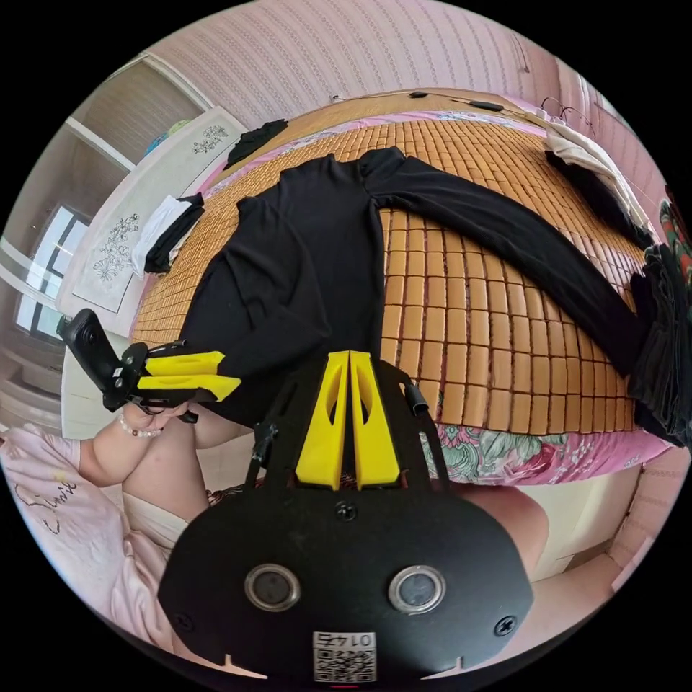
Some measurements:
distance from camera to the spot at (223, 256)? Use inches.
about 16.2 inches
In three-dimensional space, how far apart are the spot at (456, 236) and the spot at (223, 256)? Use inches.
about 19.7 inches
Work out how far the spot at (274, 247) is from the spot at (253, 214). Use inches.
about 8.1 inches
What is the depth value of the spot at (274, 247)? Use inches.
about 14.0 inches
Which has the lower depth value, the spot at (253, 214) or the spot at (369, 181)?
the spot at (369, 181)
